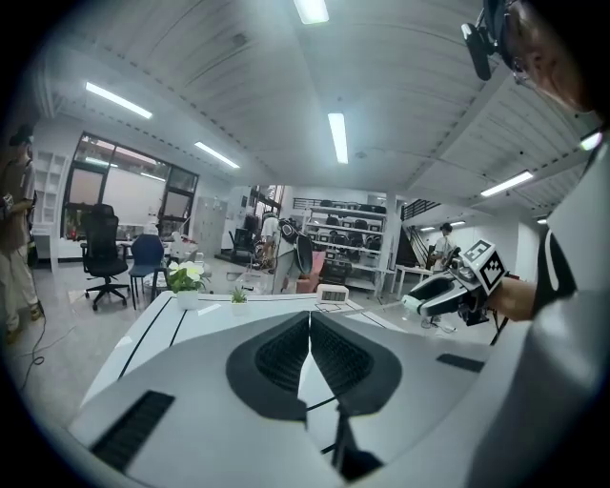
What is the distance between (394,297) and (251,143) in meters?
4.782

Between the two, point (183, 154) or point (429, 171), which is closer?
point (429, 171)

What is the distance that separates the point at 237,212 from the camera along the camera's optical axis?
481.0cm

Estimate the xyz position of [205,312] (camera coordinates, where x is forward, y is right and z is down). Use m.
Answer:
(0.375, -0.321, 0.217)

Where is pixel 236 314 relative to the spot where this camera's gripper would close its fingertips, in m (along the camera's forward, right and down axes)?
(0.293, -0.230, 0.170)

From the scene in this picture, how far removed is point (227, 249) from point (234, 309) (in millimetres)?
4867

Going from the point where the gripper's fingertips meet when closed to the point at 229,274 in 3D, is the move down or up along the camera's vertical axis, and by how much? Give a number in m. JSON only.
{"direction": "down", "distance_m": 0.612}

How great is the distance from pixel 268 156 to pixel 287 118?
1.434 meters

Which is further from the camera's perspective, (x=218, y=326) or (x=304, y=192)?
(x=304, y=192)

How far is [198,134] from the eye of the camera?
2167mm

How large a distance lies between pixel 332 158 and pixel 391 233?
2.227m

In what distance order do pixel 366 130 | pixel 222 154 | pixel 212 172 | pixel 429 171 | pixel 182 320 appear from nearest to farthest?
pixel 182 320 → pixel 366 130 → pixel 429 171 → pixel 222 154 → pixel 212 172

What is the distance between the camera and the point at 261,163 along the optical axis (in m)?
3.543

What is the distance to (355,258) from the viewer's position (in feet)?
11.354

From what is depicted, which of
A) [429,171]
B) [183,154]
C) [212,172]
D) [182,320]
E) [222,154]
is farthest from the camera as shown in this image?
[212,172]

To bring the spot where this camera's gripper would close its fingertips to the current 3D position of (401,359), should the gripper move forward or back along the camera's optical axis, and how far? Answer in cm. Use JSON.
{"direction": "back", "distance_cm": 6.7}

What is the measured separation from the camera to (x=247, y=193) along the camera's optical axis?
4840 millimetres

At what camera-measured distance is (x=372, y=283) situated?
3.417m

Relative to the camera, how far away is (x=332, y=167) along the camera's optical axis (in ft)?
10.472

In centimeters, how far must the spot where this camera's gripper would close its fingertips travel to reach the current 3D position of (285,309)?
45.6

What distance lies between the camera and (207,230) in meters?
3.822

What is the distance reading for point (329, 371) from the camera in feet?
0.255

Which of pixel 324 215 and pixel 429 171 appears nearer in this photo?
pixel 429 171

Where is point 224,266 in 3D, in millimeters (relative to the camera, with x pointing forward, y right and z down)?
(3387, -2122, 586)

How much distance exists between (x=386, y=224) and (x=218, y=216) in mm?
4868

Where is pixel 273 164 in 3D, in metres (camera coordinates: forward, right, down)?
(3.523, -0.912, -2.123)

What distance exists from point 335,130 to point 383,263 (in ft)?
9.597
